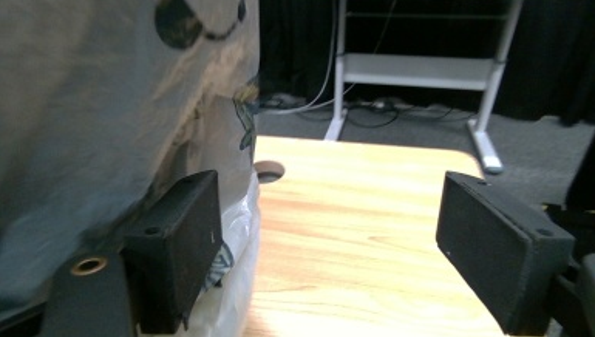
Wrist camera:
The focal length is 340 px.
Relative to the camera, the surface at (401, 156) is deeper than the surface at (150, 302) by 0.35 m.
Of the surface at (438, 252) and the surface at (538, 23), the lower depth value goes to the surface at (438, 252).
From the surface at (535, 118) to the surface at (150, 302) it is 2.20 m.
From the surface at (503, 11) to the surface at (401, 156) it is 1.50 m.
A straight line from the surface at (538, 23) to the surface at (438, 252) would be 1.81 m long.
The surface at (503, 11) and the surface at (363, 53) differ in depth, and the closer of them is the surface at (503, 11).
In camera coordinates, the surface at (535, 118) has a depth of 1.80 m.
